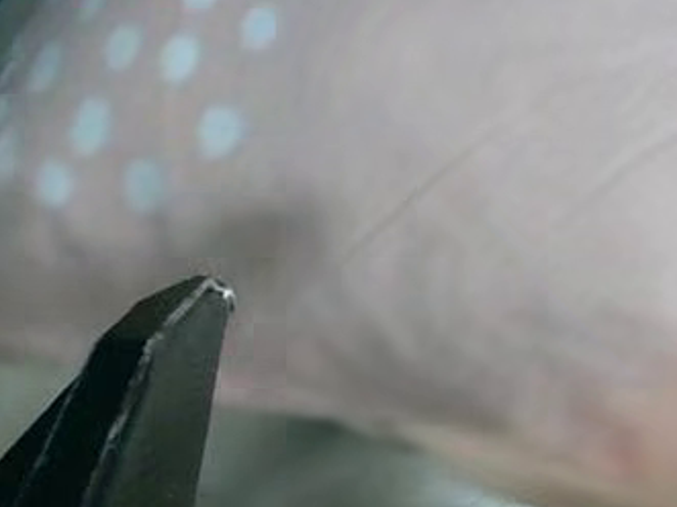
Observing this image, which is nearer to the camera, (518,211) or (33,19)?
(518,211)

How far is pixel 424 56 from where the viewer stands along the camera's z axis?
19.4cm

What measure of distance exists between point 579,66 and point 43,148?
0.491ft

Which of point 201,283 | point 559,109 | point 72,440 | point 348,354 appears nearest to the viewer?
point 72,440

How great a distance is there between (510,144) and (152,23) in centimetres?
9.7

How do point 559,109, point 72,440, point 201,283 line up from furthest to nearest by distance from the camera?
point 559,109 → point 201,283 → point 72,440

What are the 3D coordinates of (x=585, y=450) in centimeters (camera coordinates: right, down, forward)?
(6.9, 5.5, 22.7)

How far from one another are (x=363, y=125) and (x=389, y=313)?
5.3cm

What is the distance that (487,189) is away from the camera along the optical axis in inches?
7.74

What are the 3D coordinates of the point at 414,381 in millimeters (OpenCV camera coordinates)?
(21, 35, 231)

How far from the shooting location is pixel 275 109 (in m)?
0.210

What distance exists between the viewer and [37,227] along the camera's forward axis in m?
0.247

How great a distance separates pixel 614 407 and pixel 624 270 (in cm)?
4.1

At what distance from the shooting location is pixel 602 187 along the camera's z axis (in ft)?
0.621

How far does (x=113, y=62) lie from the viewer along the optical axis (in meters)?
0.222

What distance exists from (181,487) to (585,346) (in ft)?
0.451

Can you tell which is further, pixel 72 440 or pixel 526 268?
pixel 526 268

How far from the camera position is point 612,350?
0.205 meters

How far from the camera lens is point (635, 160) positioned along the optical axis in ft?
0.615

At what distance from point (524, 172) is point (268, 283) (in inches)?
3.25

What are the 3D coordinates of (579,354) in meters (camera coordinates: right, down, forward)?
(0.062, 0.026, 0.209)

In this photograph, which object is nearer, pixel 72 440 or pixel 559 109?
pixel 72 440

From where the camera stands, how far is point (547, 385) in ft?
0.720
